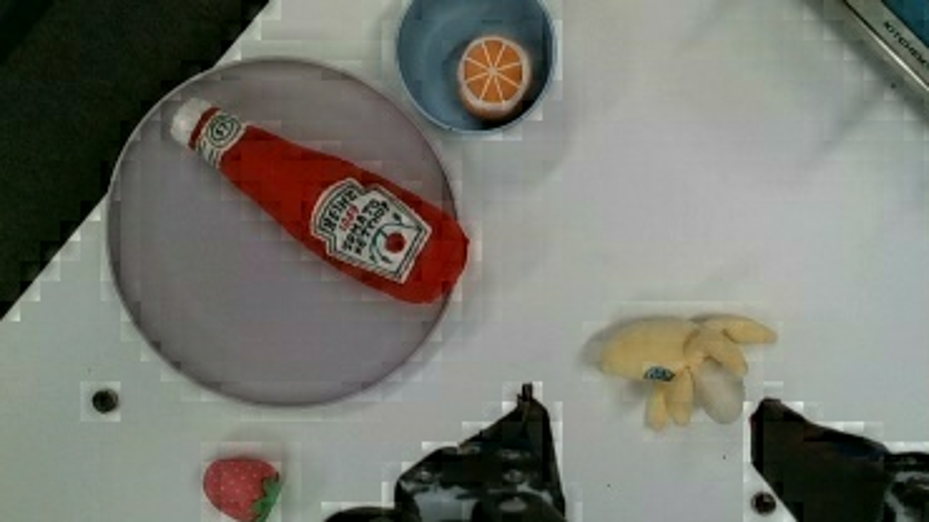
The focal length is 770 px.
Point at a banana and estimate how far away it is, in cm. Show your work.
Location: (681, 362)
Edge pixels: (606, 372), (746, 372)
Span in the image = 746 - 606 = 140 px
Actual span ≈ 10.2 cm
Depth = focal length * actual span / span in the image = 770 * 10.2 / 140 = 56.1 cm
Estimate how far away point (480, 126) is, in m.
0.56
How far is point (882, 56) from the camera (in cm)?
56.1
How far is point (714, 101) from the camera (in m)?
0.58
